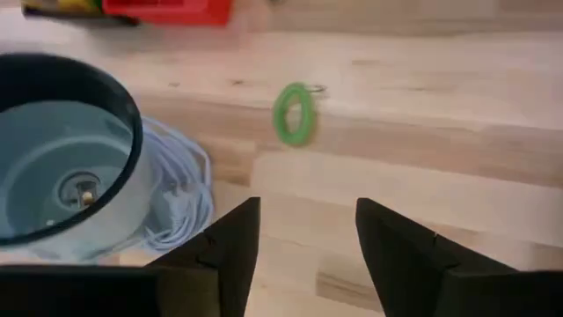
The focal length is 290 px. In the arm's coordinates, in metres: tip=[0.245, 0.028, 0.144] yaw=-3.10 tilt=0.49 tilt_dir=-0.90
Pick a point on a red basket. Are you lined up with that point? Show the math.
Red basket: at (214, 13)
Going straight down, the gripper lands at: (345, 184)
Gap right in the image ≈ -0.116 m
Gap up in the image ≈ 0.158 m
Image right, in the arm's axes = (cos(yaw), sin(yaw)) = (cos(-3.10), sin(-3.10)) = (-0.999, -0.042)
Image up, in the arm's axes = (-sin(yaw), cos(yaw)) = (0.042, -0.999)
Move = gap right × image right + gap up × image up = -0.116 × (-0.999, -0.042) + 0.158 × (0.042, -0.999) = (0.123, -0.153) m
New position = tip + move = (0.245, 0.028) + (0.123, -0.153) = (0.368, -0.125) m
Length of the move = √(0.123² + (-0.153)²) = 0.196 m
Lined up (within 0.02 m)? 0.196 ≥ 0.02, so no
